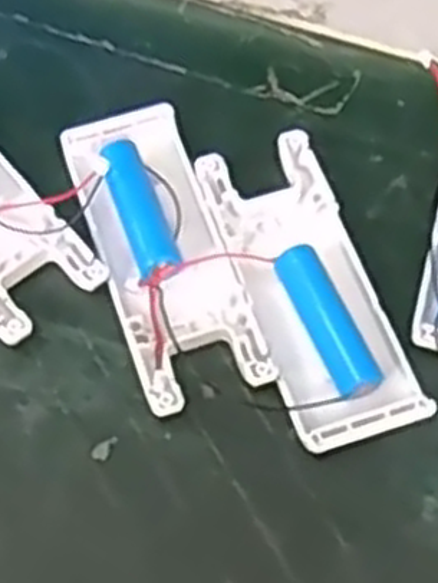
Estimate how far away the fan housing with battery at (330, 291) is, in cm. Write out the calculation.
Endpoints: (280, 133), (399, 429)
Actual size: about 10.0 cm
Size in the image = sqrt((399 - 280)^2 + (429 - 133)^2) = 319 px
Focal length: about 1020 px
Depth = focal length * actual size / size in the image = 1020 * 10.0 / 319 = 32.0 cm
